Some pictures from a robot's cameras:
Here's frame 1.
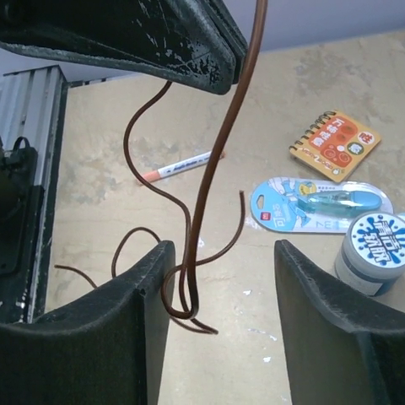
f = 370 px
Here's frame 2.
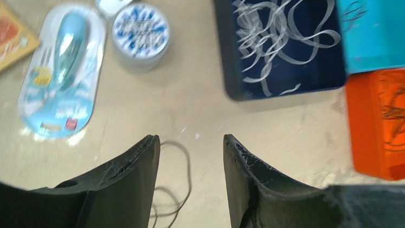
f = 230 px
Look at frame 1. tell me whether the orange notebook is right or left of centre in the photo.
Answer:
Right.
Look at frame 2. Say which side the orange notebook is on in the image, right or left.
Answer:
Left.
